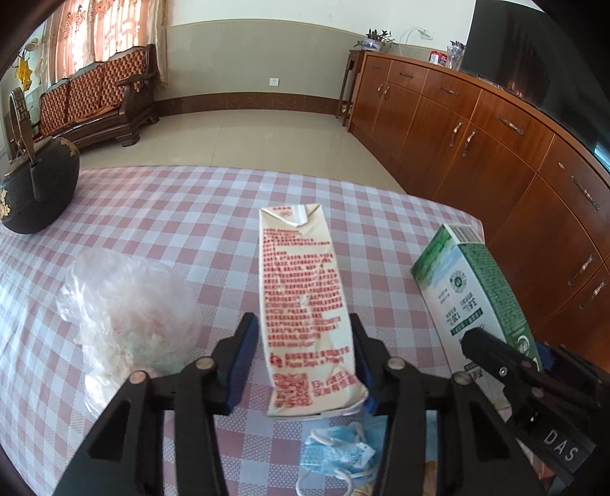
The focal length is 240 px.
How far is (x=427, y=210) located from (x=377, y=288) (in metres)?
0.151

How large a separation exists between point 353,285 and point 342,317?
72 millimetres

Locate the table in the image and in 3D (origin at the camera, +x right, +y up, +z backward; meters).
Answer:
(190, 209), at (-0.100, 0.047, -0.198)

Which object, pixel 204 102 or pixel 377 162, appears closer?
pixel 377 162

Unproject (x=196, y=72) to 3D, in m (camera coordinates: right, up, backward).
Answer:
(-0.937, 1.746, -1.486)

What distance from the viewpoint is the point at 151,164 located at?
1114 mm

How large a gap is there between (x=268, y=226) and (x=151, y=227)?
131 mm

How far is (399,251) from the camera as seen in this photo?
0.629ft

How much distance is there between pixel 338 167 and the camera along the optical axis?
126.5cm

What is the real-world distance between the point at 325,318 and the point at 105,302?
0.098 metres

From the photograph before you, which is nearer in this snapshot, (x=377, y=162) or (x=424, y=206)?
(x=424, y=206)

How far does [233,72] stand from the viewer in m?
1.581

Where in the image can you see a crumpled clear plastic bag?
(129, 305)

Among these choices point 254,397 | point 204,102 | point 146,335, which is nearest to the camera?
point 146,335

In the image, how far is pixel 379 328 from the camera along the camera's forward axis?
0.466 ft

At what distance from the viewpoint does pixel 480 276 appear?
0.361ft

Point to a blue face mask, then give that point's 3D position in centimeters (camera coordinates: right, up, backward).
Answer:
(335, 454), at (1.6, -8.3, -7.3)

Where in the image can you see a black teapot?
(37, 190)

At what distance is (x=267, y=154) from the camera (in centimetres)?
128.3

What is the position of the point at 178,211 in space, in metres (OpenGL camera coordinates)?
(-0.111, 0.045, -0.194)

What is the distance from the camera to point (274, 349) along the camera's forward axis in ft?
0.284
